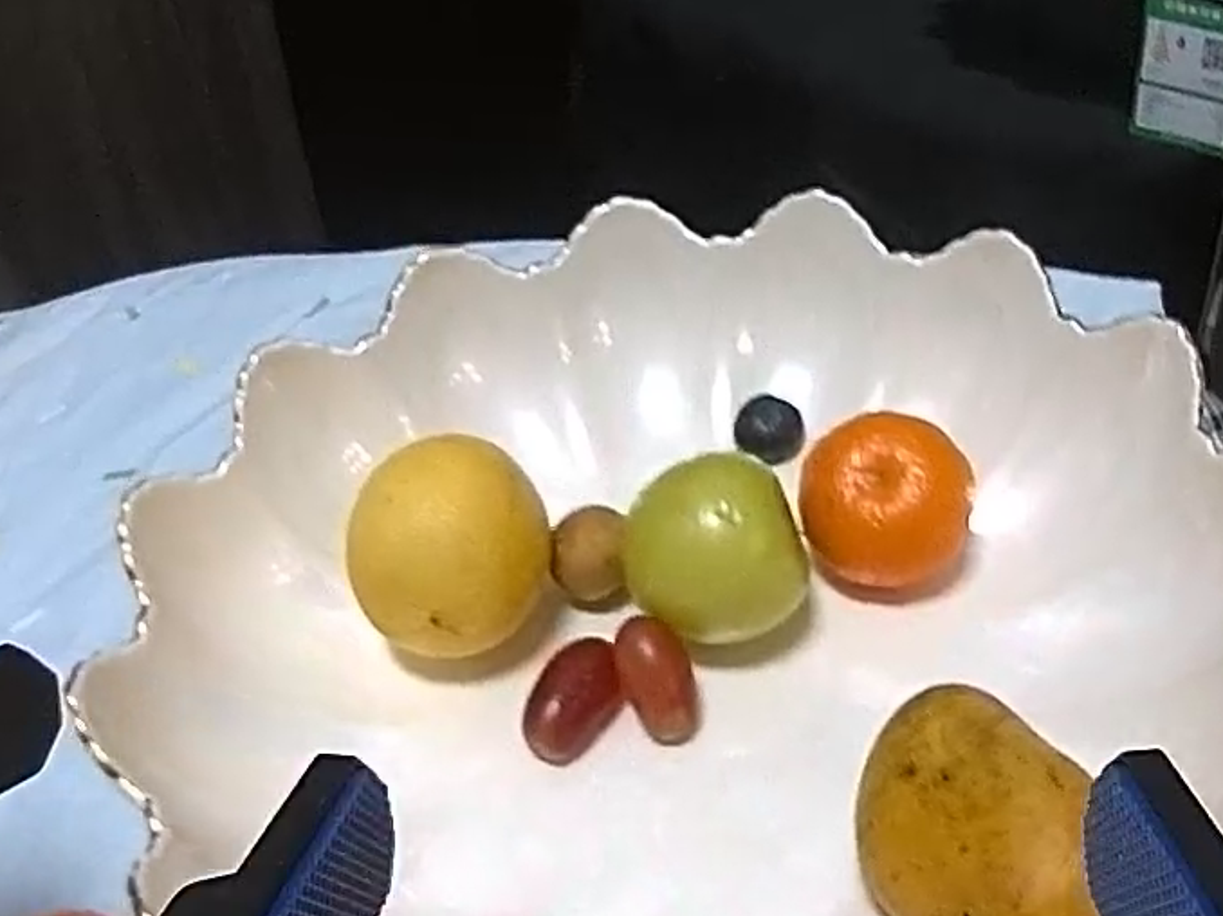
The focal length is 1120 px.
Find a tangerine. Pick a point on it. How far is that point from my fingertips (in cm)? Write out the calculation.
Where the fingertips would meet: at (746, 774), depth ~ 12.9 cm
Tangerine: at (884, 489), depth ~ 28.7 cm
Ahead = object depth - fingertip depth = 28.7 - 12.9 = 15.8 cm
Right of the fingertips ~ 3.7 cm
Down from the fingertips ~ -3.1 cm
Distance = sqrt(ahead**2 + right**2 + down**2) = sqrt(15.8**2 + 3.7**2 + (-3.1)**2) = 16.5 cm
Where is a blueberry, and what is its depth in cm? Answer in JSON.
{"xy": [765, 424], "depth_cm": 34.3}
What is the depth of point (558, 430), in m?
0.34
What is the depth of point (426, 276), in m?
0.33
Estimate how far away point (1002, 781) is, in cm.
20.7
